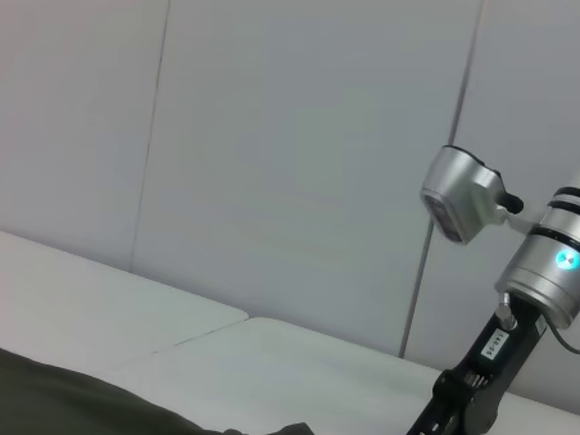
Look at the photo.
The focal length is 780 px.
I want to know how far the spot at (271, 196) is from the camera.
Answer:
Around 930 mm
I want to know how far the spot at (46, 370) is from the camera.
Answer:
Around 631 mm
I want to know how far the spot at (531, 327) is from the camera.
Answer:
Around 548 mm
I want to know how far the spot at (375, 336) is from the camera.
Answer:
Around 887 mm
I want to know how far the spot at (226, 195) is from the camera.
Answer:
Around 955 mm
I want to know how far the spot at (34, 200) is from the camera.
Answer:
Around 1076 mm
